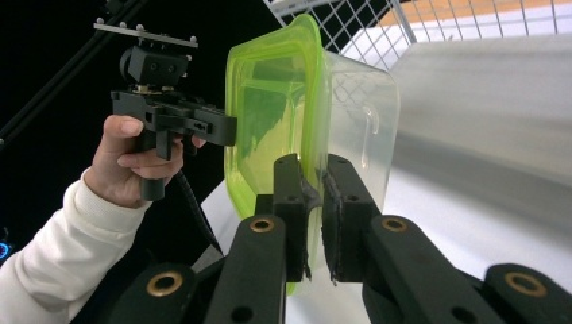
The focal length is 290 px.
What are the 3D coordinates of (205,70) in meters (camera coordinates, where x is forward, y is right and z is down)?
(1.102, -0.298, -0.347)

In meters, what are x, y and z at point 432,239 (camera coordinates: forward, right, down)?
(0.268, 0.136, 0.071)

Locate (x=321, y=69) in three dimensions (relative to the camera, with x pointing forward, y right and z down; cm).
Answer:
(9.4, 1.2, -3.0)

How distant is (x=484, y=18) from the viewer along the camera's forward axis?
39.5cm

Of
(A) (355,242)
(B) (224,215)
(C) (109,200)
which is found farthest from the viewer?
(B) (224,215)

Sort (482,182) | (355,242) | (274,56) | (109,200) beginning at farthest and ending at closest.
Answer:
1. (109,200)
2. (482,182)
3. (274,56)
4. (355,242)

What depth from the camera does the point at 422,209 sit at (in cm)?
29.1

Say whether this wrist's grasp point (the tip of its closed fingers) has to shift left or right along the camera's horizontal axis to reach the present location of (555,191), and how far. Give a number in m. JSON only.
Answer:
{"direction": "right", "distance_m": 0.202}

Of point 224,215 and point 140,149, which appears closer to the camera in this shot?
point 140,149

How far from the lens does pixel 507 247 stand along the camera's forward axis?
22.6 cm

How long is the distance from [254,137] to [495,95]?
26.5cm

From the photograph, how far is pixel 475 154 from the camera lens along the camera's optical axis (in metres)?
0.285

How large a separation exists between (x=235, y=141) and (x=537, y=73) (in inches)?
11.97

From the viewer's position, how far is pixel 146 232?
131.6 centimetres

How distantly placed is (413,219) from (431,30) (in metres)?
0.325

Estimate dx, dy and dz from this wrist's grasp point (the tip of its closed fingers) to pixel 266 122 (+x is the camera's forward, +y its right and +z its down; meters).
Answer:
(0.086, -0.021, -0.036)

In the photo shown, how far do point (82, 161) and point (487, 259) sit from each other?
1214 mm

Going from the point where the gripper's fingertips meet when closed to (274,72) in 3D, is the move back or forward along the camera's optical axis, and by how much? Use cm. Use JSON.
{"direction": "forward", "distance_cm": 7.1}

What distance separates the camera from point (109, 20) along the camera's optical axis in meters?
0.931

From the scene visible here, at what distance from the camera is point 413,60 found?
42.9 cm

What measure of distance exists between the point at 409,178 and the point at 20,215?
128.9cm

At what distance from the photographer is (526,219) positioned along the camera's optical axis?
229mm

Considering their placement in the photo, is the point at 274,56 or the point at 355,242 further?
the point at 274,56

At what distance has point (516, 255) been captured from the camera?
0.722ft

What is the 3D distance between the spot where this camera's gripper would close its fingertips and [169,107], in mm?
172

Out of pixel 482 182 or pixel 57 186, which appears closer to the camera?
pixel 482 182

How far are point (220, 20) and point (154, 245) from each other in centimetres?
101.5
